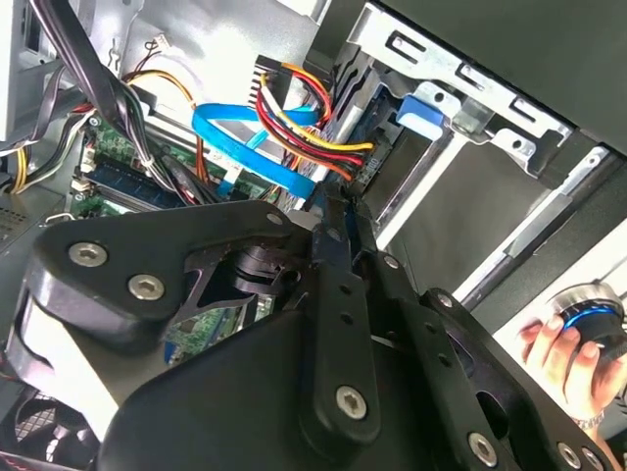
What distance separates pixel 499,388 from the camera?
It's 9.6 centimeters away.
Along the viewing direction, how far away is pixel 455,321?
I'd say 11.1 centimeters.
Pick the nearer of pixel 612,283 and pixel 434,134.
Pixel 434,134 is closest.
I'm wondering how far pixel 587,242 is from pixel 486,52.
About 8.5 centimeters.
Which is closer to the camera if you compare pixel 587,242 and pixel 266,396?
Pixel 266,396 is nearer the lens.
